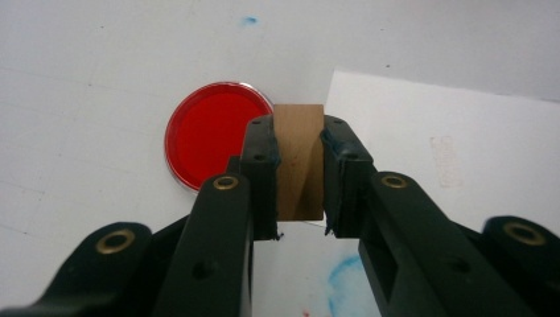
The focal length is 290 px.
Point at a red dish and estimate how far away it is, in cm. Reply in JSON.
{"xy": [214, 112], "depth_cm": 19.2}
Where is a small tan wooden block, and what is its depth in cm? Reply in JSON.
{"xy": [297, 118], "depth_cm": 9.5}
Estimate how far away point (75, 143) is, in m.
0.217
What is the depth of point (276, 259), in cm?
17.6
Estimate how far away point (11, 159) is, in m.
0.223
